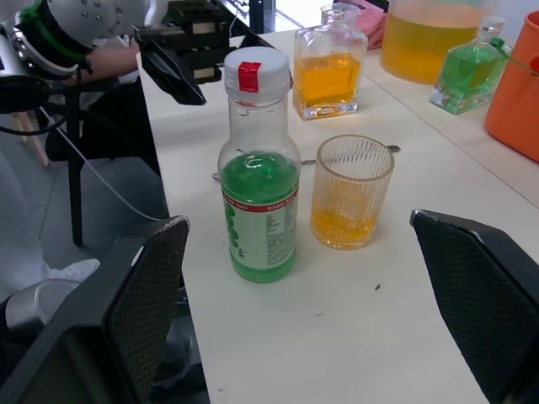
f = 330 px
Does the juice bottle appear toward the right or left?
right
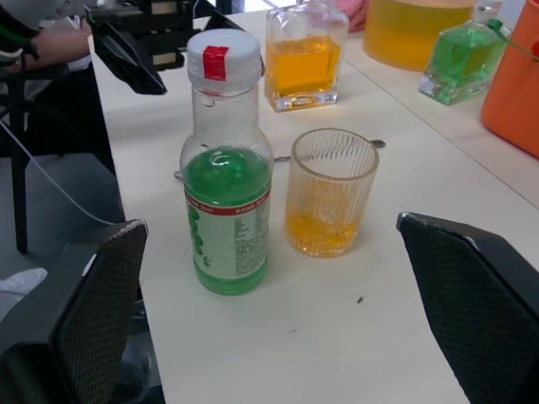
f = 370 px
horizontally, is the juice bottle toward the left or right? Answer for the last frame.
right
